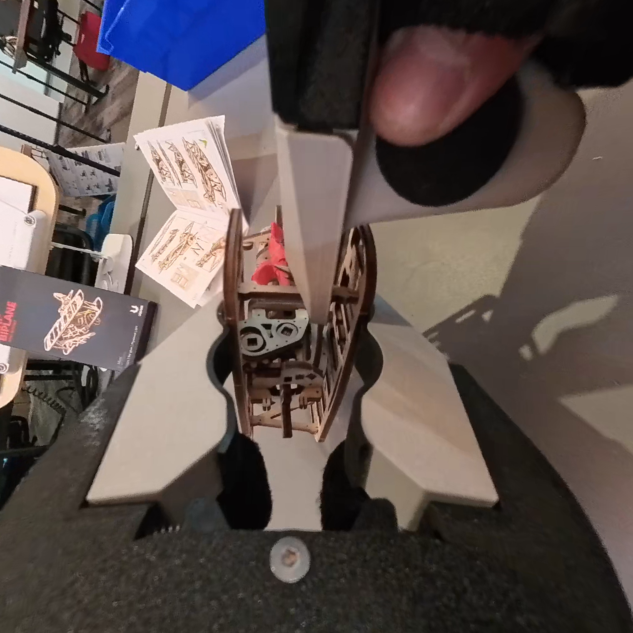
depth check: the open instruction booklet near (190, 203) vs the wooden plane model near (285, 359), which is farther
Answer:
It would be the open instruction booklet.
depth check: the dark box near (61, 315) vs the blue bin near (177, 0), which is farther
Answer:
It would be the dark box.
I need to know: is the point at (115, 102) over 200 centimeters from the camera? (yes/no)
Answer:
yes
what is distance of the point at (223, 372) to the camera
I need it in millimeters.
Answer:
I'd estimate 103 millimeters.
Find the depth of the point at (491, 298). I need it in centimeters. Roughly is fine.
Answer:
17 centimeters, roughly.
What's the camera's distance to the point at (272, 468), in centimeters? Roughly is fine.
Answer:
Approximately 25 centimeters.
